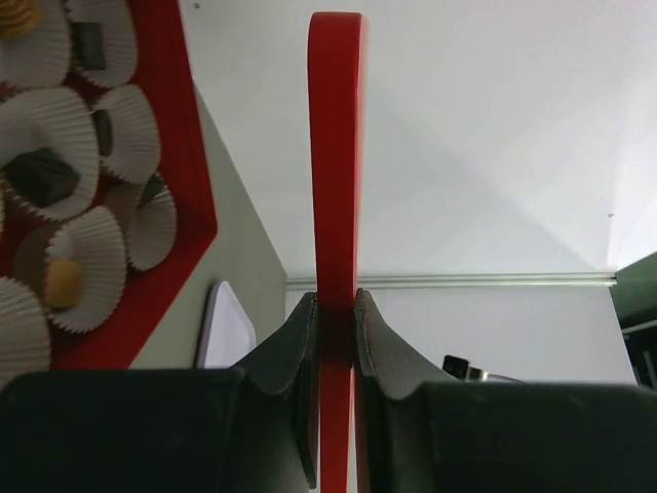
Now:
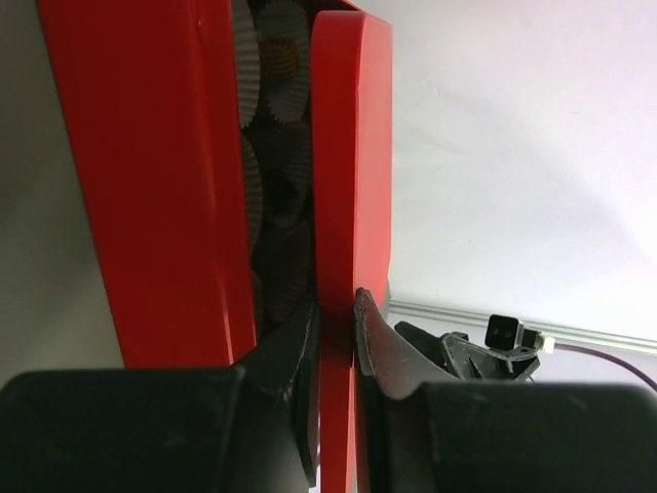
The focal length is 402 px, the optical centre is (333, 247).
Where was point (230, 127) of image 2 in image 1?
out of view
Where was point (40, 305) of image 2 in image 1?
out of view
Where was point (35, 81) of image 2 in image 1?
out of view
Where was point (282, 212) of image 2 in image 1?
[47, 201]
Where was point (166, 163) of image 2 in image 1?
out of view
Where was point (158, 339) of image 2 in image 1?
out of view
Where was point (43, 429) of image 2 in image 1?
on the gripper
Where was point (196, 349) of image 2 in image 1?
out of view
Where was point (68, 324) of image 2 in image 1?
out of view
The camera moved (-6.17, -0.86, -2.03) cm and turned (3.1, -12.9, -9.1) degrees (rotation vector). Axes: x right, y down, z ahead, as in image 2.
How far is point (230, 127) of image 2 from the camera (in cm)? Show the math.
Match in image 1: out of view, so can't triangulate
Estimated depth ≈ 12.1 cm
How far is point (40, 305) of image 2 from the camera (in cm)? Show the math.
Match in image 1: out of view, so can't triangulate
Estimated depth ≈ 13.5 cm
